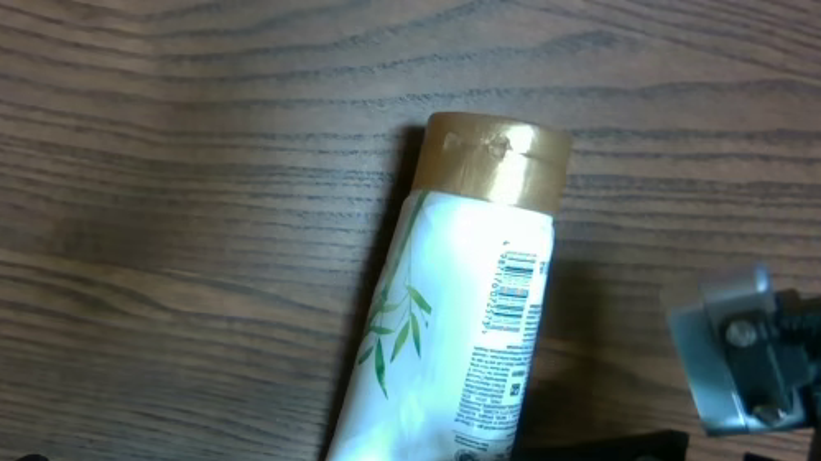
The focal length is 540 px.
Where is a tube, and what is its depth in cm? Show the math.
Position in the image: (430, 417)
Endpoints: (362, 339), (523, 387)
Size in pixels = sqrt((523 - 362)^2 + (387 - 339)^2) = 168 px
Real size: about 5.7 cm
Depth = focal length * real size / size in pixels = 540 * 5.7 / 168 = 18.3 cm
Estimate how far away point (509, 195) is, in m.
0.167
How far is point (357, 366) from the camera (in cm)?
19.8
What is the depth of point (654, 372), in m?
0.231
